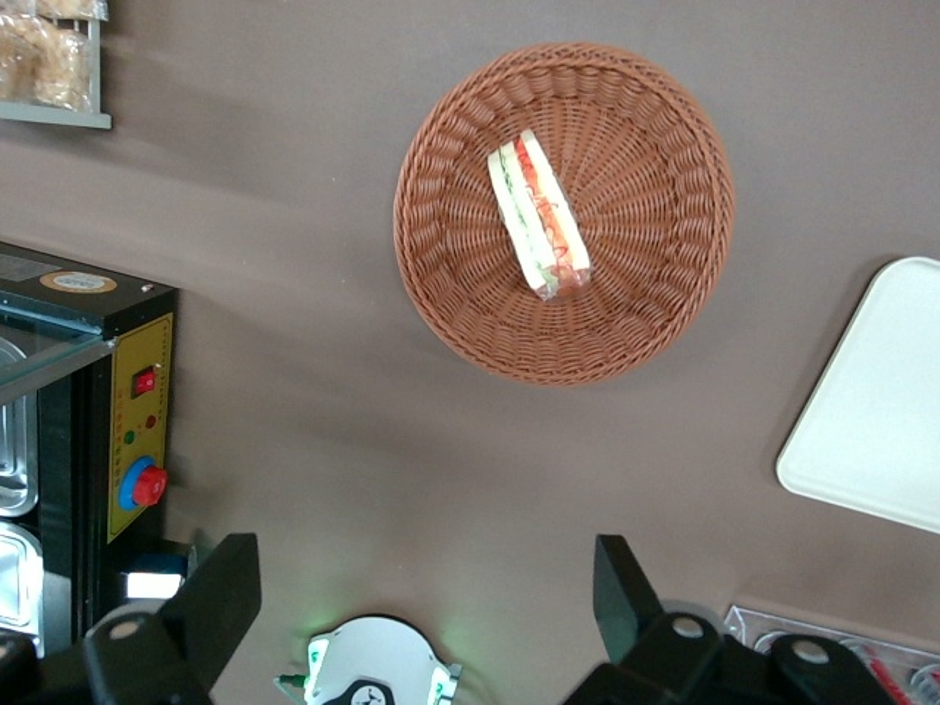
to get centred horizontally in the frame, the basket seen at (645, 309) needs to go left.
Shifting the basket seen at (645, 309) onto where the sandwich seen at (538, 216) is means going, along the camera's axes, 11.3 centimetres left, 6.6 centimetres up and 8.9 centimetres back.
